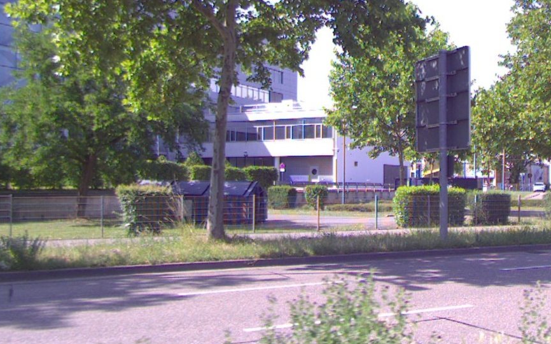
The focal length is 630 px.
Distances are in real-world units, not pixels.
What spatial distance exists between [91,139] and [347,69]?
56.8ft

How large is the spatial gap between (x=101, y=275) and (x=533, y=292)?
281 inches

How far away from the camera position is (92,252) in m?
12.6

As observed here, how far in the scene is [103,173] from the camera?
108ft

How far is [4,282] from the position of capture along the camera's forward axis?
1057 centimetres

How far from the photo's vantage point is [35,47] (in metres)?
27.7

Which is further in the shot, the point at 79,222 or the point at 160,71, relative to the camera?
the point at 79,222

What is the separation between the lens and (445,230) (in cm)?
1772

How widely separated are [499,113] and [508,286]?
27714mm

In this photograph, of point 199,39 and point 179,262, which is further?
point 199,39

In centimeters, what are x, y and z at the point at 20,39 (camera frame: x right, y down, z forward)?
(-999, -513, 2723)

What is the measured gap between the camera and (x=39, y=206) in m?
33.6

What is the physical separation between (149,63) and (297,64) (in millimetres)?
3973

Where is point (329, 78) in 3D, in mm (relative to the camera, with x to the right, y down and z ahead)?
(3430, -5527, 38525)

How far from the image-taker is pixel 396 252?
46.8 ft

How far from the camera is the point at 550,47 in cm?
3138

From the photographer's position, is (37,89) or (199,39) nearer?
(199,39)

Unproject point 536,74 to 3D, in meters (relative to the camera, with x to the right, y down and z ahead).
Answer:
(13.96, -5.05, 31.88)

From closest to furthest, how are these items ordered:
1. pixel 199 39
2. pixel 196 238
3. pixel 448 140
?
pixel 196 238, pixel 199 39, pixel 448 140

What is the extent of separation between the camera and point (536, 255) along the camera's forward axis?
503 inches

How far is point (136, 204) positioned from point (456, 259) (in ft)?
41.4

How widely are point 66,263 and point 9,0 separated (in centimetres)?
607

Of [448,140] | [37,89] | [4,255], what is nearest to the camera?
[4,255]
